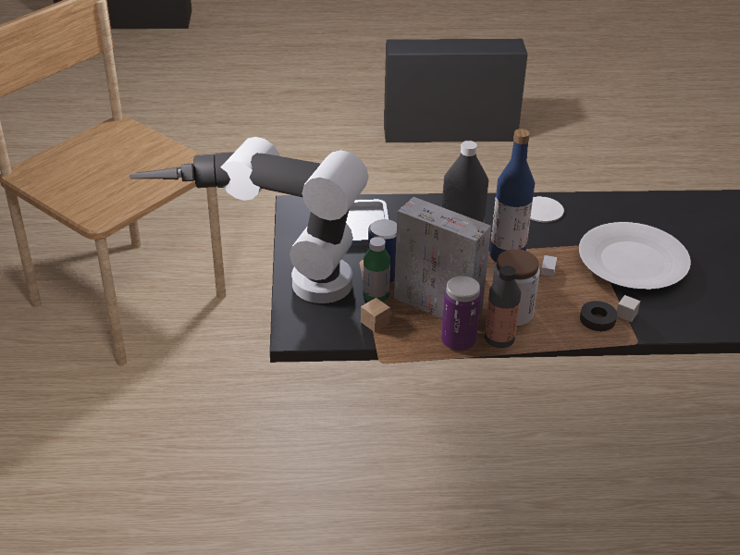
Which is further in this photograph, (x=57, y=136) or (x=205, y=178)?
(x=57, y=136)

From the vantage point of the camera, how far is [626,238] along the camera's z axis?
2.35 m

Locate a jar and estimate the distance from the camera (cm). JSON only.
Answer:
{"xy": [461, 313], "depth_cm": 200.1}

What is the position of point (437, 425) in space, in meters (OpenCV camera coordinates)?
(0.175, 0.384, 2.812)

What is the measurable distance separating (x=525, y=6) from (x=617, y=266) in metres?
2.82

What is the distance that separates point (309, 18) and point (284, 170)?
2.74 meters

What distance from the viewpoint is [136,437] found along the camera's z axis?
9.053 feet

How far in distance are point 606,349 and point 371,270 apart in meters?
0.48

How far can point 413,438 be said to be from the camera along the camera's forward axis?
2.77 metres

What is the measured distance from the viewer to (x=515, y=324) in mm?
2054

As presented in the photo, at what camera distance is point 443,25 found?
4.67 metres

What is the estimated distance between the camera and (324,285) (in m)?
2.16

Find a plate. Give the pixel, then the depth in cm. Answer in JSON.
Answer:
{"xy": [635, 255], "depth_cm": 230.6}

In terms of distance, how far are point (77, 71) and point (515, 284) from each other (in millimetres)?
2816

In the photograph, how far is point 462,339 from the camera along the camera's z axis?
2043 millimetres

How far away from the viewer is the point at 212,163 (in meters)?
2.22

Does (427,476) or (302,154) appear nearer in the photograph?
(427,476)

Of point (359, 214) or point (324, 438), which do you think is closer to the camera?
point (359, 214)

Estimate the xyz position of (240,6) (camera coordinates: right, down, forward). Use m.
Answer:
(-0.572, -1.203, 4.785)
